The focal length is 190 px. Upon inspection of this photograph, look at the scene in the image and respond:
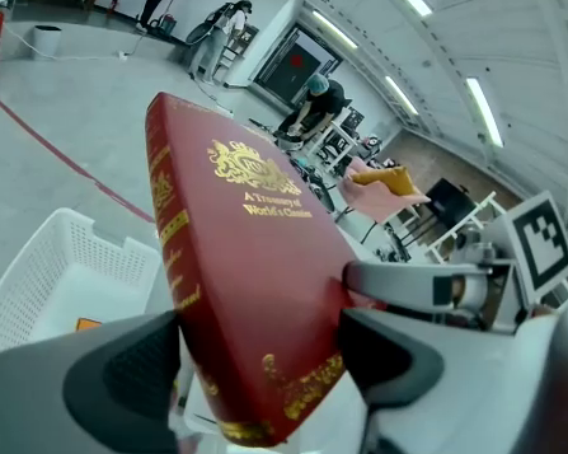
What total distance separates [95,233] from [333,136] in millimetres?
4610

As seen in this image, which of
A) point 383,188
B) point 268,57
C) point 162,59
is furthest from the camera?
point 268,57

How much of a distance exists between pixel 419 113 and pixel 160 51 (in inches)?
233.57

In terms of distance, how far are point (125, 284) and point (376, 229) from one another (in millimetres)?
3627

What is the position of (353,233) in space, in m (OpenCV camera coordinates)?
(0.805, 0.075, 2.177)

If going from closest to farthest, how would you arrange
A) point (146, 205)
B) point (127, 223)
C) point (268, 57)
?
point (127, 223) → point (146, 205) → point (268, 57)

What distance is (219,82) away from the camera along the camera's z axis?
114.68 inches

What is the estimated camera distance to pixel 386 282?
140mm

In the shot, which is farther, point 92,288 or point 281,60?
point 281,60

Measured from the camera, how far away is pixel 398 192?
5.391 feet

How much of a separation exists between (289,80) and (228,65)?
3.448 m

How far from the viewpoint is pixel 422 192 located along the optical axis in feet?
13.943

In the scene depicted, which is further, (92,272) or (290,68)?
(290,68)

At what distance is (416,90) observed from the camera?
3659 millimetres

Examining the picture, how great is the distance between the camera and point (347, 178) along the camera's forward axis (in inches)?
73.20

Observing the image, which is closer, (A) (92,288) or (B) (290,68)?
(A) (92,288)

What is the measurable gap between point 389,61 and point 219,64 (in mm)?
3865

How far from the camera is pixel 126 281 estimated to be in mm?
402

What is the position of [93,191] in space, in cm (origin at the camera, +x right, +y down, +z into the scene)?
(-67.4, -12.3, 48.3)

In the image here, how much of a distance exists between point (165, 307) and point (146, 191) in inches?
18.91

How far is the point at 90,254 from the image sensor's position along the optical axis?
0.323 metres

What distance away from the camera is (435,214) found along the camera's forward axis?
335.8 centimetres

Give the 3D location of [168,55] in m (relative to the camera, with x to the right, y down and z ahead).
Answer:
(-1.809, -2.826, 2.114)
